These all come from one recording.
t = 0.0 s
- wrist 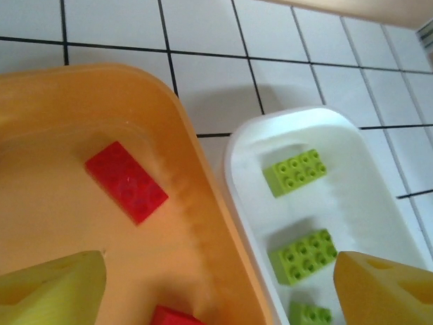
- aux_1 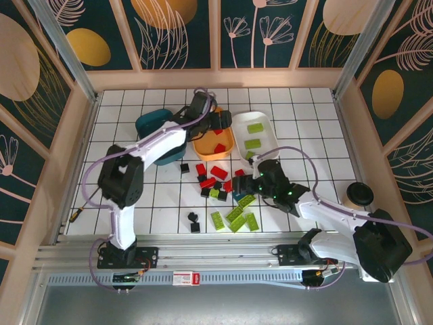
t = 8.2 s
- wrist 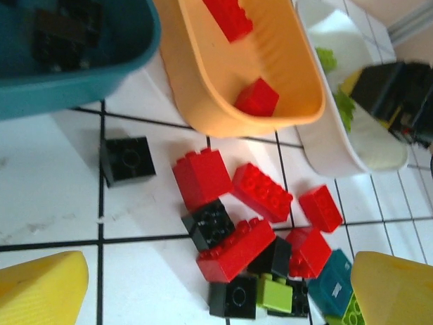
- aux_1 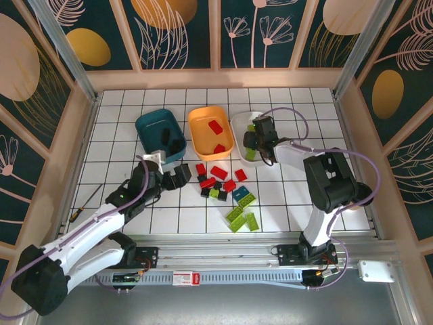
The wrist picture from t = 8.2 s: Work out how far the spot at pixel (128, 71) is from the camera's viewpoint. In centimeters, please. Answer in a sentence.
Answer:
It's roughly 17.2 cm from the lens.
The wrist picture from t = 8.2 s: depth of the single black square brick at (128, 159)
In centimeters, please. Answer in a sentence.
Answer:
It's about 19.9 cm away.
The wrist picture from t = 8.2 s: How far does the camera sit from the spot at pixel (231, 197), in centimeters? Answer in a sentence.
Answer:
It's about 26.8 cm away.
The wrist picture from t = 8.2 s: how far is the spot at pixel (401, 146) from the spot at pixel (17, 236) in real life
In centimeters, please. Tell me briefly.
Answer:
Roughly 44.3 cm in a straight line.
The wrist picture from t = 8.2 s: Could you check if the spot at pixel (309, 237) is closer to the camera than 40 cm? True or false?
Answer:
true
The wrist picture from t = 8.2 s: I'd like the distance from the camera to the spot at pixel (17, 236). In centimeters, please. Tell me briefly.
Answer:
Close to 16.7 cm.
